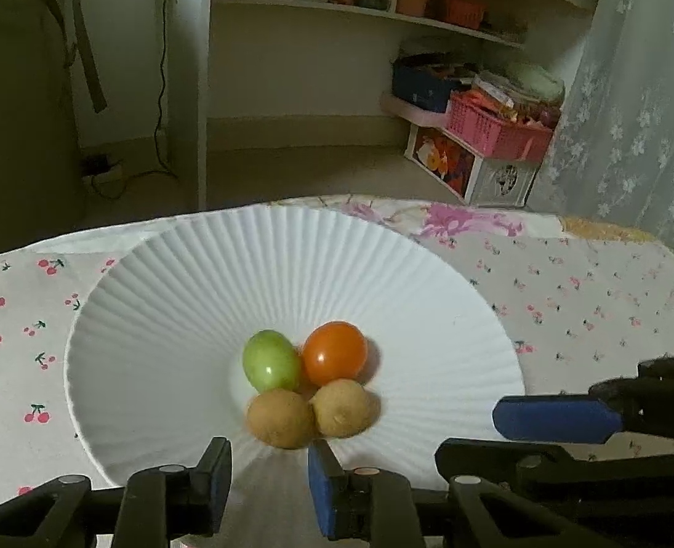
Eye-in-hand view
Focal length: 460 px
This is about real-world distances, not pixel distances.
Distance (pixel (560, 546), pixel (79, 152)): 44.7 in.
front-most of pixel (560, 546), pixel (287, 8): Pixel (560, 546).
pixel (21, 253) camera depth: 10.2 in.
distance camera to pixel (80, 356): 6.8 in.
